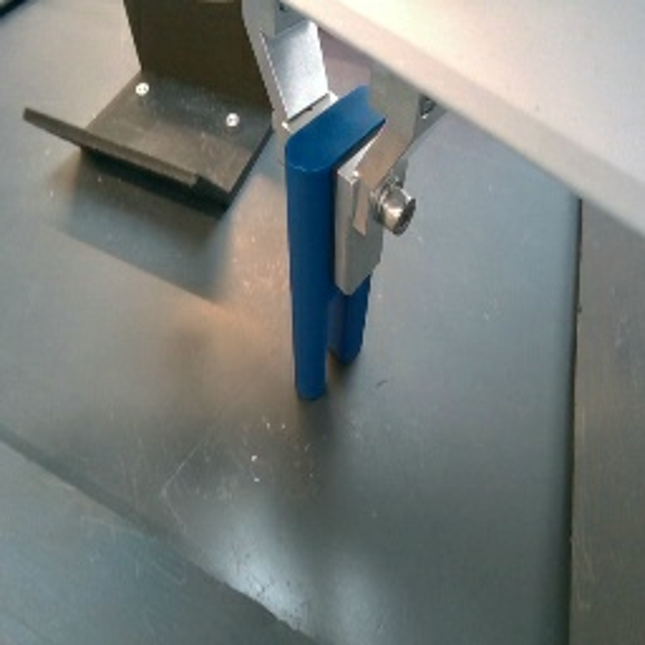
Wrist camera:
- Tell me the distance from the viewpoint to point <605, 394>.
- 17.5 centimeters or so.
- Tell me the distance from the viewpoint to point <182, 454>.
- 17.9 centimeters or so.
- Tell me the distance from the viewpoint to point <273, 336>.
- 20.8 centimeters or so.
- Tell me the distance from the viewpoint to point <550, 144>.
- 6.3 centimeters or so.
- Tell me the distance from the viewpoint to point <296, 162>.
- 11.8 centimeters or so.
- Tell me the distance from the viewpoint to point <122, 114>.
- 28.1 centimeters or so.
